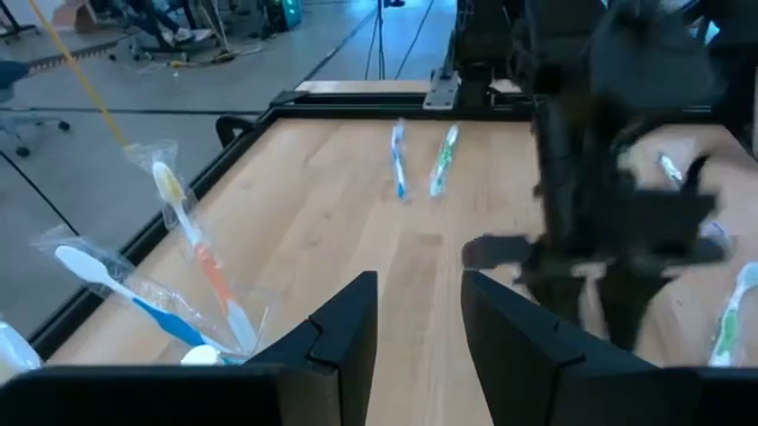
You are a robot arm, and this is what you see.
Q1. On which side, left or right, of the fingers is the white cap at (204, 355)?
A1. left

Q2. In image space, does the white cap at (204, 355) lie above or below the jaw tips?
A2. below

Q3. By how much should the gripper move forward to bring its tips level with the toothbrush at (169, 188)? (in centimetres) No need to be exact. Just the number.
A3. 16

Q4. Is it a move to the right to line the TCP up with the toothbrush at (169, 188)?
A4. nope

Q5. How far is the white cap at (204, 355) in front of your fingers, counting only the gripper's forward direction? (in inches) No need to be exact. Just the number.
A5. 4

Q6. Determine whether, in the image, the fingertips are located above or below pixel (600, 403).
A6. above

